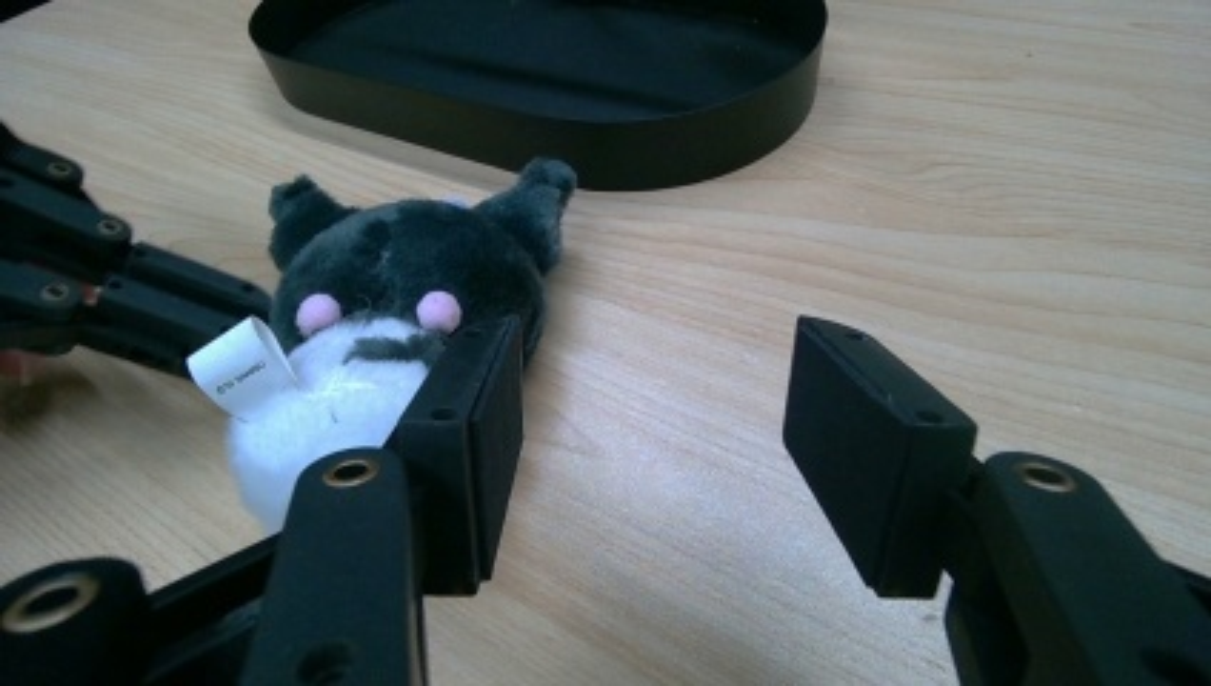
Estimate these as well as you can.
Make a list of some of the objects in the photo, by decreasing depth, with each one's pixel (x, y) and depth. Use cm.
- black oval tray: [626, 92], 28.0 cm
- black white plush toy: [367, 301], 15.2 cm

